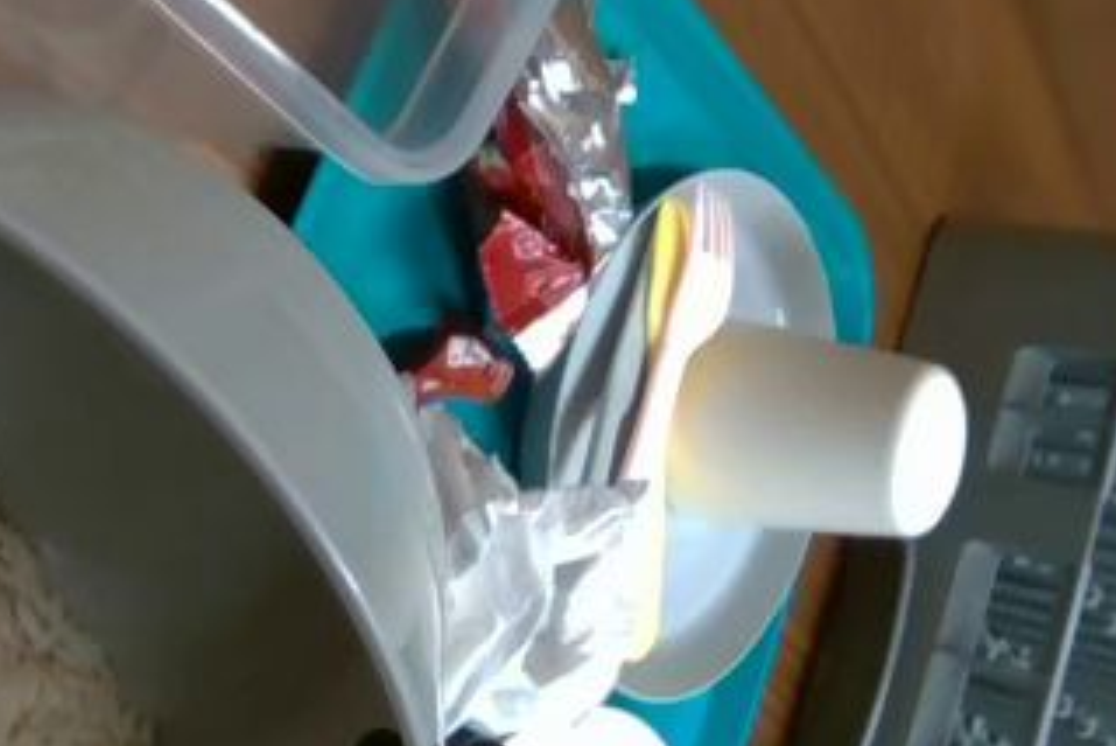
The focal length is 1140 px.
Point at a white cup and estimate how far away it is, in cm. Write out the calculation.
Pixel: (820, 425)
Endpoints: (676, 408), (960, 465)
Size in the image = √((960 - 676)² + (465 - 408)²) = 290 px
Physical size ≈ 9.4 cm
Distance from the camera = focal length × physical size / size in the image = 1140 × 9.4 / 290 = 37.0 cm
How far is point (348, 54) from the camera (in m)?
0.292
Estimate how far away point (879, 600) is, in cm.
52.2
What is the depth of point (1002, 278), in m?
0.544
